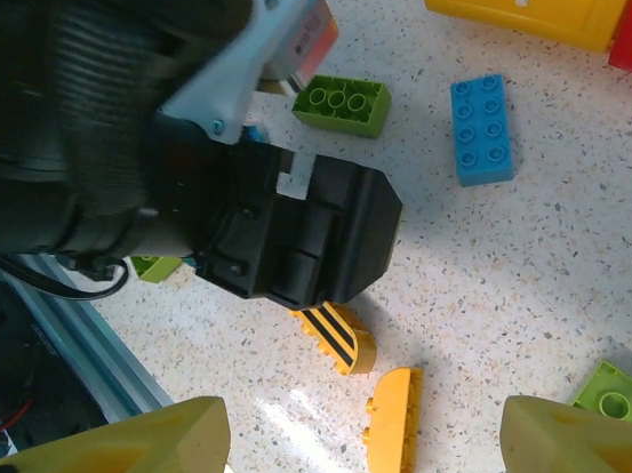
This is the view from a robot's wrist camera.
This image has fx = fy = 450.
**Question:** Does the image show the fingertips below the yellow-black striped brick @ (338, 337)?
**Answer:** Yes.

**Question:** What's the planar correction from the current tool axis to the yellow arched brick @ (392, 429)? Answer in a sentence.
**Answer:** The alignment correction needed for the yellow arched brick @ (392, 429) in the gripper's own frame is 1.7 centimetres right and 11.3 centimetres down.

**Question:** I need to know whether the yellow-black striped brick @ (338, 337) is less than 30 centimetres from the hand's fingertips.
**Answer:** Yes

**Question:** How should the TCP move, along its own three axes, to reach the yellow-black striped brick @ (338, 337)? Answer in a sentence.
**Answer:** It's 1.2 centimetres left, 8.4 centimetres down and 14.0 centimetres forward.

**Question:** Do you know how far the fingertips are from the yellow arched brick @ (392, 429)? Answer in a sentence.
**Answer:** The gap is 15.2 centimetres.

